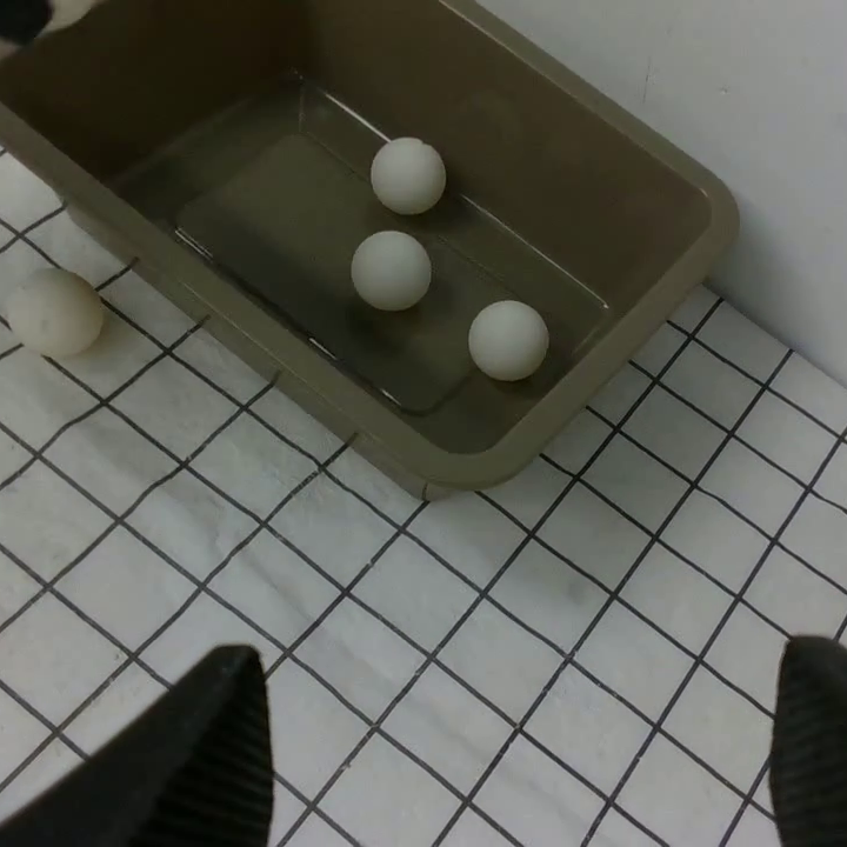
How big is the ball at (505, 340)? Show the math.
True span ≈ 4.0 cm
Opposite edges: (468, 340), (548, 340)
Span in pixels = 548 − 468 = 80 px
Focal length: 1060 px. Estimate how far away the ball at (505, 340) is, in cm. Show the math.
Distance from the camera = focal length × true span / span in pixels = 1060 × 4.0 / 80 = 53.0 cm
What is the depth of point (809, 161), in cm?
53.0
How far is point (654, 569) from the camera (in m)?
0.55
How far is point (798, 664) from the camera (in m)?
0.11
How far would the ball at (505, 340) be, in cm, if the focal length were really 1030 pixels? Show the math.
Distance from the camera = focal length × true span / span in pixels = 1030 × 4.0 / 80 = 51.5 cm
